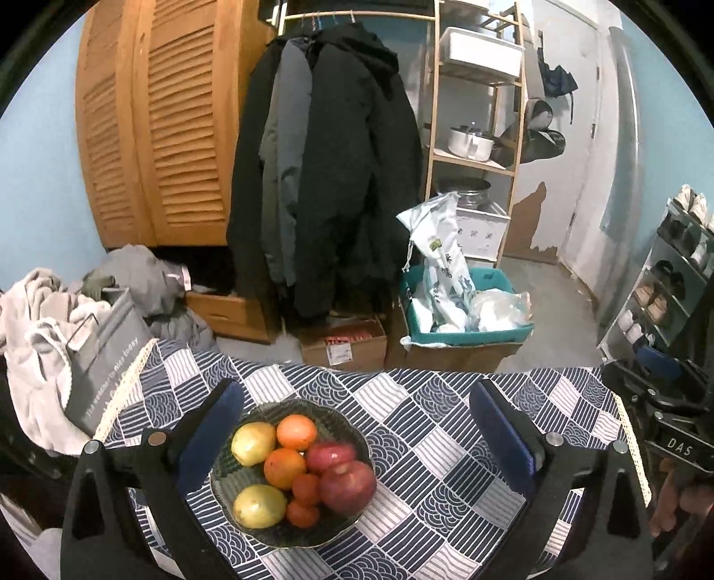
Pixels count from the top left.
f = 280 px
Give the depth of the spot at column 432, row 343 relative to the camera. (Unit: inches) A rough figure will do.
about 25 in

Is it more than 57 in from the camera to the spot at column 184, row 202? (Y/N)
N

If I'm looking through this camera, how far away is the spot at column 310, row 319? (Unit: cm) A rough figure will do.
about 96 cm

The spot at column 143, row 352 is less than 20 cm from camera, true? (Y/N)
N

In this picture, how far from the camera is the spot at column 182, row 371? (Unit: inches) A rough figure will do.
about 18 in

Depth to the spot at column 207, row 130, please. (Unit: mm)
about 529 mm

